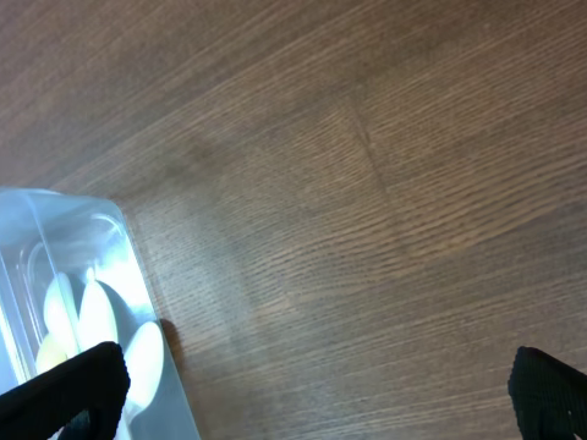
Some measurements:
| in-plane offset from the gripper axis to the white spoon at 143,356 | Left: 11.6 cm, then down: 12.0 cm. |
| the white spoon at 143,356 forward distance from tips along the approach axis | 12.7 cm. |
